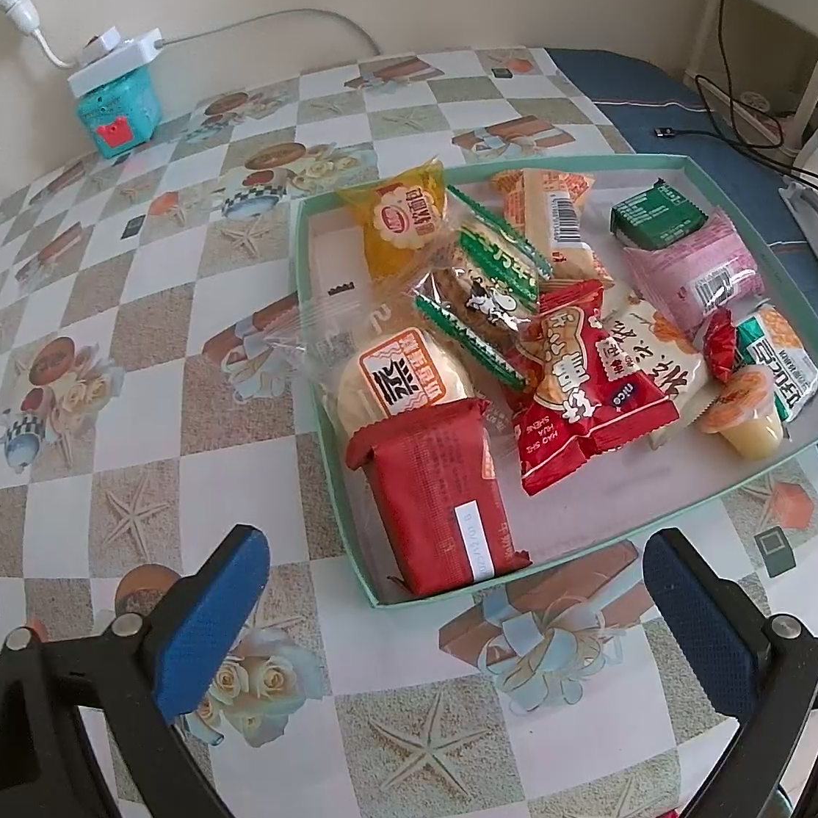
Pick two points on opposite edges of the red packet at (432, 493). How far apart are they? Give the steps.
Physical span ≈ 6.6 cm
Edge pixels: (410, 409), (457, 587)
Span in pixels = √((457 − 410)² + (587 − 409)²) = 184 px
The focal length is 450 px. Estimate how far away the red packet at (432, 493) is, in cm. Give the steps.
Distance = focal length × physical span ÷ span in pixels = 450 × 6.6 ÷ 184 = 16.1 cm
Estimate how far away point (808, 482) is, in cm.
19.5
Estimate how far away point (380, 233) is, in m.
0.21
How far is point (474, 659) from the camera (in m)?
0.16
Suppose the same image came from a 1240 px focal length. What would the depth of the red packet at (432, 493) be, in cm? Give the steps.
Distance = focal length × physical span ÷ span in pixels = 1240 × 6.6 ÷ 184 = 44.5 cm
